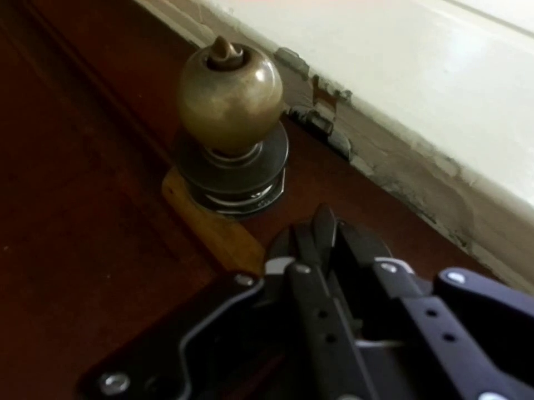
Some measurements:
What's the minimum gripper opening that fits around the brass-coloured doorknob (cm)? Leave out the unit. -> 5.3
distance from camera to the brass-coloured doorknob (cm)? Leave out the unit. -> 19.5
